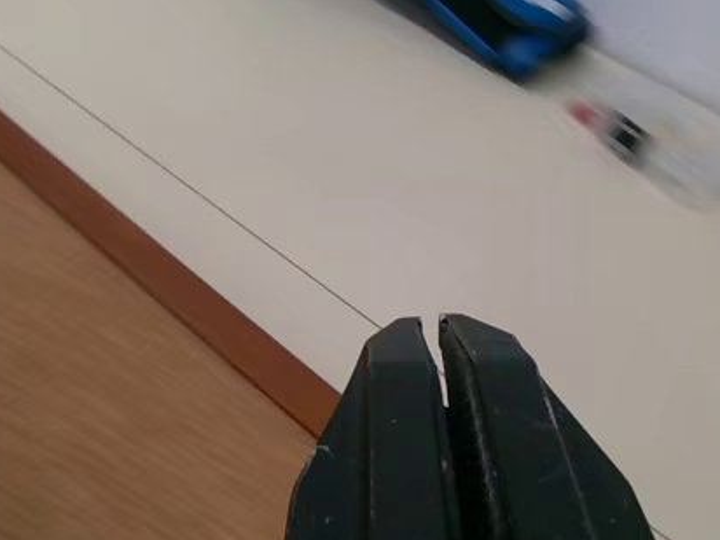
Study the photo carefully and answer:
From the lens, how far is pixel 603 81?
52.5 cm

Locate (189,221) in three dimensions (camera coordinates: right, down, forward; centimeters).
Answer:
(-7.0, -2.0, 28.4)

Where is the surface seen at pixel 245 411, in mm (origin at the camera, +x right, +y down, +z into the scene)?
(-35, 44, 212)

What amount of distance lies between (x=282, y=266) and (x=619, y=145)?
0.266 m

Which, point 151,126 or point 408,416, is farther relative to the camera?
point 151,126

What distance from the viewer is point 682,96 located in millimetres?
539

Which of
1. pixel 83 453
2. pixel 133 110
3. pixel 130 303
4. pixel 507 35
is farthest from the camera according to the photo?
pixel 507 35

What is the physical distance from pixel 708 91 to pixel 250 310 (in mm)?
459

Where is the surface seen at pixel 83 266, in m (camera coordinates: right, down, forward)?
(-0.097, -0.001, 0.241)

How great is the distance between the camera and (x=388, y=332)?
0.089 meters

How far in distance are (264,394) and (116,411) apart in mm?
45

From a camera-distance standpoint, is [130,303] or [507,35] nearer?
[130,303]

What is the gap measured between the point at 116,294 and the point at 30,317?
1.10 inches

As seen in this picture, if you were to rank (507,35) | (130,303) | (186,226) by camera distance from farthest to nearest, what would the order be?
(507,35), (186,226), (130,303)

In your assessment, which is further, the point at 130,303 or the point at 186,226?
the point at 186,226

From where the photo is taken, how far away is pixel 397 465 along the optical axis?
6.5cm

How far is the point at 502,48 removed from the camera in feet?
1.519

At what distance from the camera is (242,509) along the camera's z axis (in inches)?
7.41

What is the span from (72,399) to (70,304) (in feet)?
0.126

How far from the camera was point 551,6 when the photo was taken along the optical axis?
0.468 metres

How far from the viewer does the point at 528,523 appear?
0.197ft

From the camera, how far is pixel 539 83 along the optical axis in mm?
492
